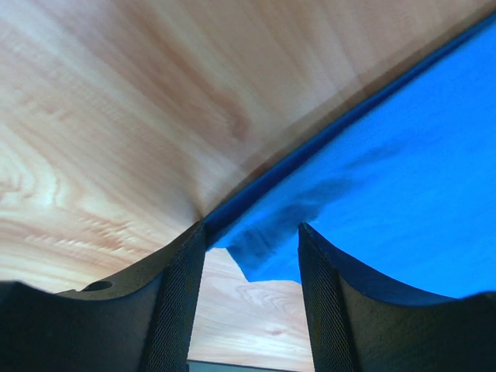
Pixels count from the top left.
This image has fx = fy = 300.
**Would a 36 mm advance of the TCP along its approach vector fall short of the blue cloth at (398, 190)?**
nope

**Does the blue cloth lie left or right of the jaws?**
Should be right.

